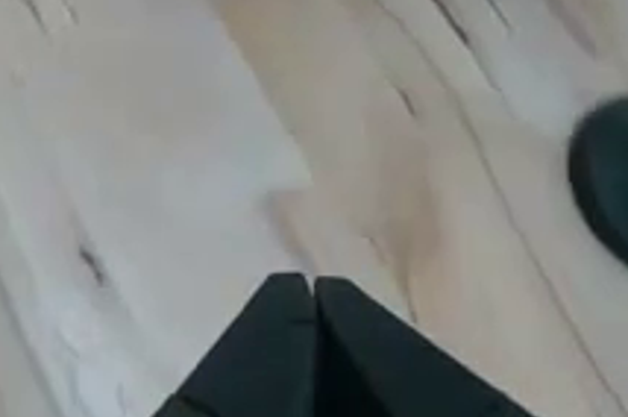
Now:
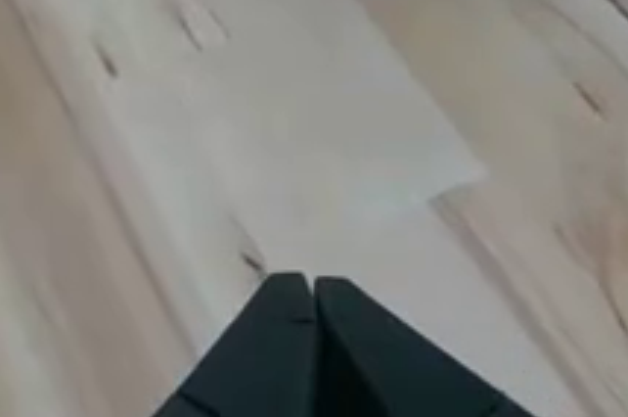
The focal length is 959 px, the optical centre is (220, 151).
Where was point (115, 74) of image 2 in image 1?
out of view
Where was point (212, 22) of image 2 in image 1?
[61, 3]
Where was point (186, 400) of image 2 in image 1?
on the gripper
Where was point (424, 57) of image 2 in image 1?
[263, 53]
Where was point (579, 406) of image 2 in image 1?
hidden
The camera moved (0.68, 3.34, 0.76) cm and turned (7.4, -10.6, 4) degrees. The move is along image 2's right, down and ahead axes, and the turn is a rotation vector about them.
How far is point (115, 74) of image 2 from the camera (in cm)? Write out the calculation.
In image 1: out of view, so can't triangulate
Estimated depth ~ 27.0 cm
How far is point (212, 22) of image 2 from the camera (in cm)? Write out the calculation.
In image 1: (61, 3)
Lens distortion: small
Without the rotation = (61, 3) rotated by (-7.4, 10.6, -4) degrees = (235, 134)
Disparity in y = 134 - 22 = 112 px
Pixels from centre = 134 - 151 = -17 px
Depth = (focal length * move down - pixels from centre * move ahead) / disparity = (959 * 3.34 - (-17) * 0.76) / 112 = (3203.06 - (-12.92)) / 112 = 3215.98 / 112 = 28.7 cm
